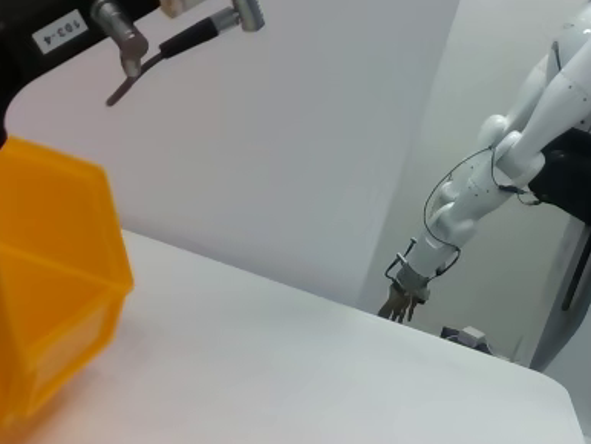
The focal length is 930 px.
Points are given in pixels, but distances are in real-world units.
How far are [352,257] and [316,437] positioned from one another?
0.302m

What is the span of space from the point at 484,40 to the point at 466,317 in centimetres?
84.0

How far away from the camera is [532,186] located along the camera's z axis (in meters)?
1.969

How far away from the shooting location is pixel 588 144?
1.954 meters

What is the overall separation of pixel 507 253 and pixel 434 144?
39.7cm

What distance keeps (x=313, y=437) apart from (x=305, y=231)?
0.307 m

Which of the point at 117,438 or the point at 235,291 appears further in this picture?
the point at 235,291

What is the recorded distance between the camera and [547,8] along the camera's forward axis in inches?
104.57

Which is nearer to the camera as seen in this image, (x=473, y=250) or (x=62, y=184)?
(x=62, y=184)

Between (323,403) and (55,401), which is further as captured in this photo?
(323,403)

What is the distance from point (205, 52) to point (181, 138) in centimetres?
8.0

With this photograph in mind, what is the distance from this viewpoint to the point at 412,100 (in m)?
0.812

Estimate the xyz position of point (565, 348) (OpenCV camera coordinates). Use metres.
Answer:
(0.608, 0.285, 2.071)

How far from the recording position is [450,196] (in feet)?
6.589

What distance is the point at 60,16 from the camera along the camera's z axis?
0.347 meters

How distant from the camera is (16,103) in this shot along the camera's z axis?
85.7cm

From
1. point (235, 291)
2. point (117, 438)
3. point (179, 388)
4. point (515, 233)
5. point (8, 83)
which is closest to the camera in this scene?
point (8, 83)

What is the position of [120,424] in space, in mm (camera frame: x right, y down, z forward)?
(-95, 111, 518)

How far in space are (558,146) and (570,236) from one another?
267 millimetres

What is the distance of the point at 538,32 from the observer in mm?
2675

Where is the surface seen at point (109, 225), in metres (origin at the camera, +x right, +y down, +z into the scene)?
(-0.106, 0.002, 0.541)

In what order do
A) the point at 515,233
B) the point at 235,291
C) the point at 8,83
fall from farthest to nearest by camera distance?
the point at 515,233 > the point at 235,291 > the point at 8,83

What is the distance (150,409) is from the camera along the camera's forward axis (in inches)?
21.47
